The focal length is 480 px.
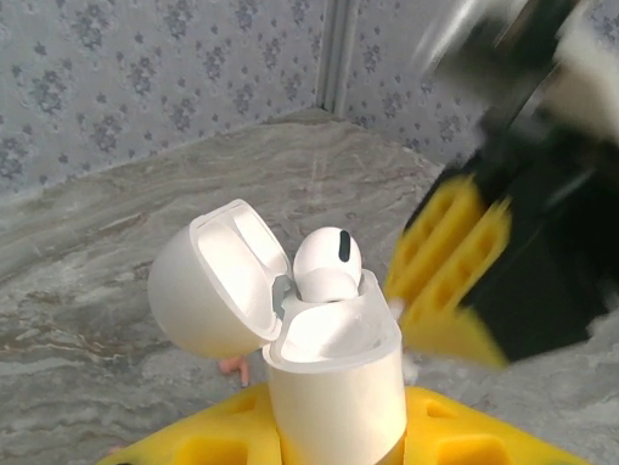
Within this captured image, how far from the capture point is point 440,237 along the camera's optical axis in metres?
0.186

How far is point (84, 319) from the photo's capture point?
0.413 meters

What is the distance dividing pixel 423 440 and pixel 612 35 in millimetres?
693

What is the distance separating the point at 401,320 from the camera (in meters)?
0.193

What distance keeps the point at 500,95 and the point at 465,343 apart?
0.283 feet

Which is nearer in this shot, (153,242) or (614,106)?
(614,106)

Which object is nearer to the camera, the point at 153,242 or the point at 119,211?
the point at 153,242

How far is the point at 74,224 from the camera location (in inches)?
20.38

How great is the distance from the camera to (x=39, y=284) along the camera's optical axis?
442 mm

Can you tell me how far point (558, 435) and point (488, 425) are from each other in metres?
0.362

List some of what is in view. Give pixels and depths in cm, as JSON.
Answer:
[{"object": "white charging case", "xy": [336, 397], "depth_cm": 6.4}]

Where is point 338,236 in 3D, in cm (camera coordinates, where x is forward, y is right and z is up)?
(10.3, 0.6, -0.1)

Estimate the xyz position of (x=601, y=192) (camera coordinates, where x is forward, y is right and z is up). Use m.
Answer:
(0.143, 0.091, 0.012)

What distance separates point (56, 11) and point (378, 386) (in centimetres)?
59.0

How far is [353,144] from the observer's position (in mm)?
760

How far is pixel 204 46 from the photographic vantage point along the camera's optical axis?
67.4 cm

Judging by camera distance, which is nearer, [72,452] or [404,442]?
[404,442]

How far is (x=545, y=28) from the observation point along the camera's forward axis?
0.126 metres
